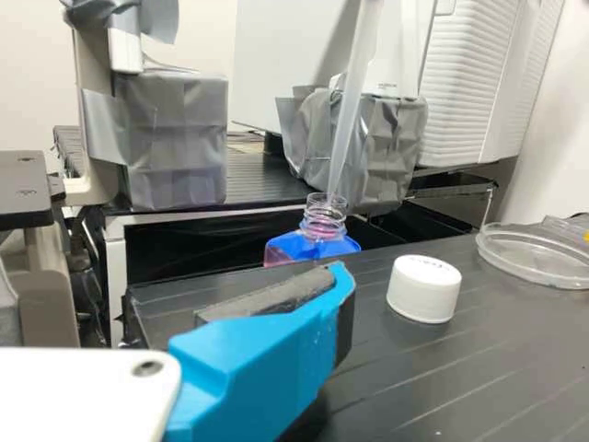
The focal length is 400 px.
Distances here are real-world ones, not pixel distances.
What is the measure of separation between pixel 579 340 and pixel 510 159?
1.828 feet

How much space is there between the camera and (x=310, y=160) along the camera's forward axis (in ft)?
1.578

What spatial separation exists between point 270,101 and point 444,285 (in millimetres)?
472

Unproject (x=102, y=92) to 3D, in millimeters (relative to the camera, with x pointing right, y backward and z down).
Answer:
(-148, -313, -99)

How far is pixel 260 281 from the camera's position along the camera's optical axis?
255 millimetres

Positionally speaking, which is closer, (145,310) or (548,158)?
(145,310)

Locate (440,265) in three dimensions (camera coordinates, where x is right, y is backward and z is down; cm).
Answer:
(8.9, -24.6, 2.7)

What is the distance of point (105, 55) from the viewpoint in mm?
307

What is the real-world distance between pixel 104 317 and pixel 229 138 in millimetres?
513

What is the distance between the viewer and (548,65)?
2.117 feet

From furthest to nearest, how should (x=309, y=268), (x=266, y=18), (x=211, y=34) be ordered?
1. (x=211, y=34)
2. (x=266, y=18)
3. (x=309, y=268)

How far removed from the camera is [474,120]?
49.7 cm

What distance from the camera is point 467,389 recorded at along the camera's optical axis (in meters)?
0.180

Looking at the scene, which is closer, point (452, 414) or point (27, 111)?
point (452, 414)

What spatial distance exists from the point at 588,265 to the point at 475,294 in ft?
0.446

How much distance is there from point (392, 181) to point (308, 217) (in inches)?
6.37

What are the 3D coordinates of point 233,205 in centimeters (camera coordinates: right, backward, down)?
(-6.1, -39.6, -1.5)

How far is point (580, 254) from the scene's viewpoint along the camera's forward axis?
34.3 cm

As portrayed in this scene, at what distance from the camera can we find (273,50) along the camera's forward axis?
603 millimetres

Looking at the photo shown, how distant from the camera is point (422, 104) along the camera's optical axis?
1.417ft

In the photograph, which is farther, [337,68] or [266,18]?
[266,18]

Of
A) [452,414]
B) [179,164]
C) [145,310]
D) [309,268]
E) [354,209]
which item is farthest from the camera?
[354,209]

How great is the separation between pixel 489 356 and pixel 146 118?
28.8 cm
